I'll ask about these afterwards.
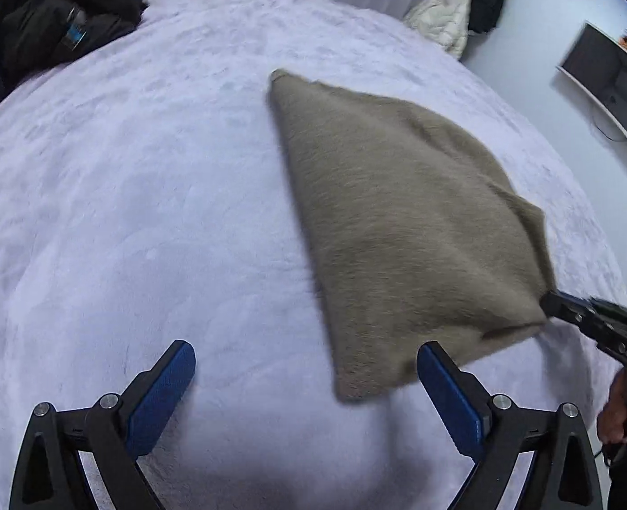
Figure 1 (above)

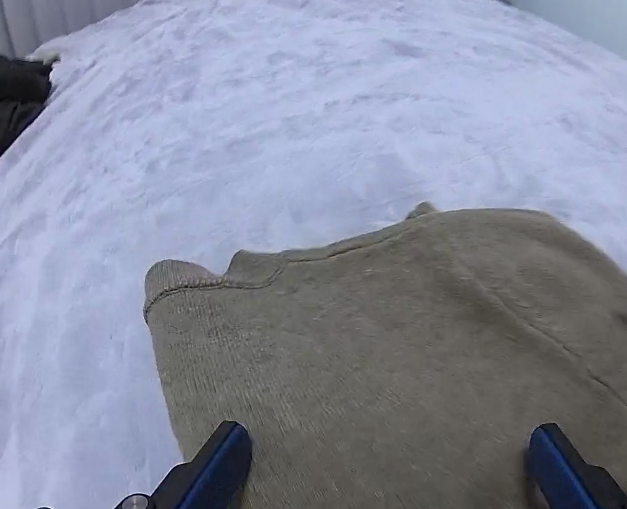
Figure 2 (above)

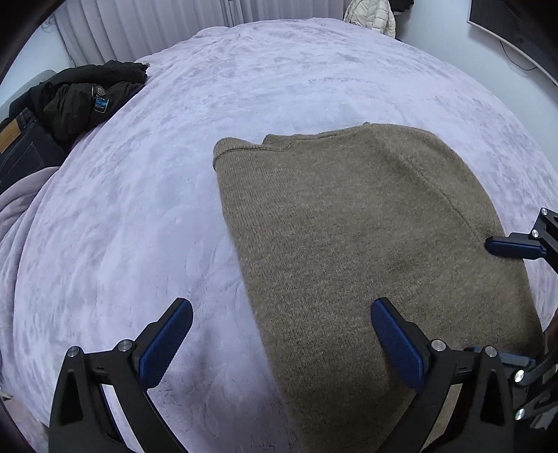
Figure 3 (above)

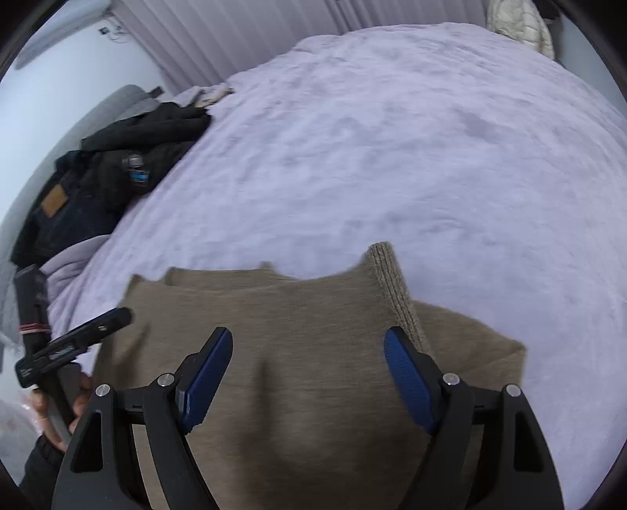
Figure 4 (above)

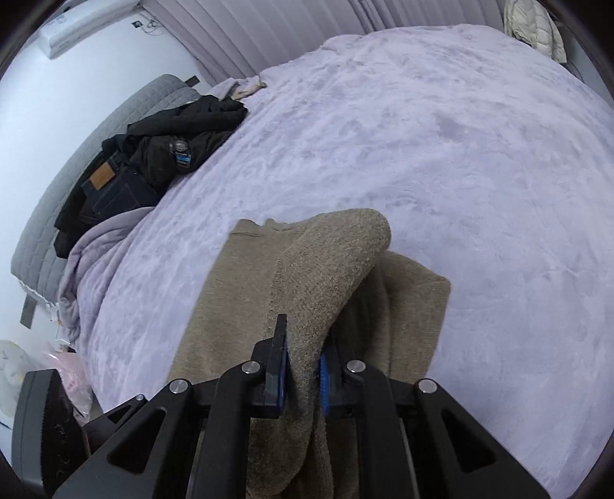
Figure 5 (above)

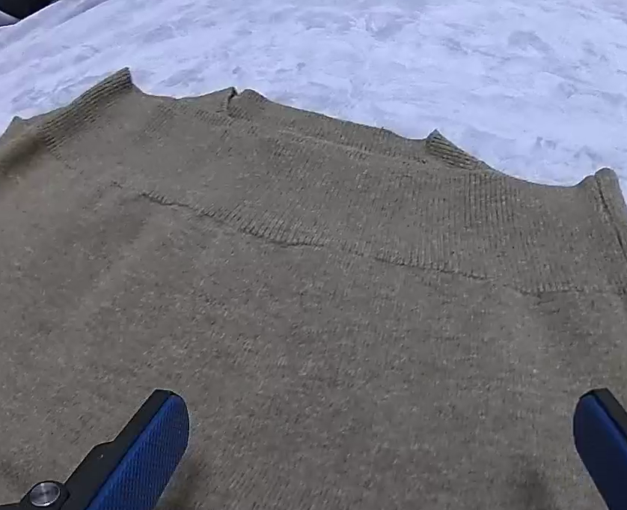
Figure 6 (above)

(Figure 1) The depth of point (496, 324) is 14 centimetres.
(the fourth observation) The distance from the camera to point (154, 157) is 43 centimetres.
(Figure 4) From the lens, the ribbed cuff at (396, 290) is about 13 centimetres away.
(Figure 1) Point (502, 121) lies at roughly 45 centimetres from the camera.
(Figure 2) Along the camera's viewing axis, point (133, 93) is 42 centimetres out.
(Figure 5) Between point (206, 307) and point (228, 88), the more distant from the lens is point (228, 88).
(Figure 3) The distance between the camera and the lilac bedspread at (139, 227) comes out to 19 centimetres.
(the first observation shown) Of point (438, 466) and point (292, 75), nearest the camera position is point (438, 466).
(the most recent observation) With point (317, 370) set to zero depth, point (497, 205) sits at 6 centimetres.
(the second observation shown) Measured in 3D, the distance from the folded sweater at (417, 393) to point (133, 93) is 48 centimetres.
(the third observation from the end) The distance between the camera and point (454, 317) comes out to 11 centimetres.
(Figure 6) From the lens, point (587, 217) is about 21 centimetres away.
